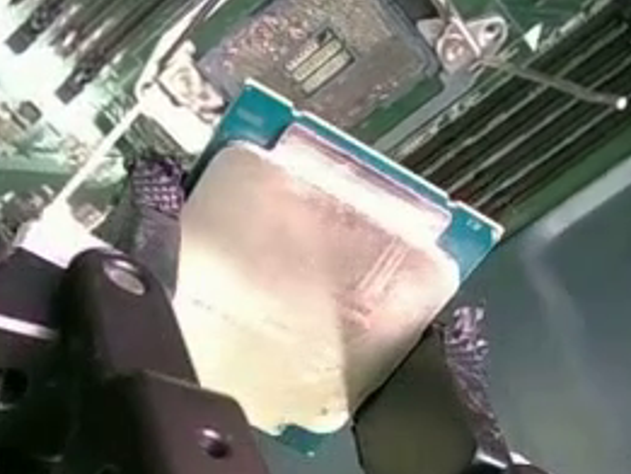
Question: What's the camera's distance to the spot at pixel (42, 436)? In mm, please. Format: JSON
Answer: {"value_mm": 105}

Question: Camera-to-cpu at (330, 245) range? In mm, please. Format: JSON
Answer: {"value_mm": 143}

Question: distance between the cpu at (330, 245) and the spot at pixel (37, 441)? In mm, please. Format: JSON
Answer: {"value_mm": 55}

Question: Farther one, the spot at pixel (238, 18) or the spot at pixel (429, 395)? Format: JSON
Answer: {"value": "spot at pixel (238, 18)"}

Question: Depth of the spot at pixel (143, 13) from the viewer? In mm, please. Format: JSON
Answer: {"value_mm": 303}

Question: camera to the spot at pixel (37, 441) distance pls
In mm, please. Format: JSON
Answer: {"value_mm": 105}

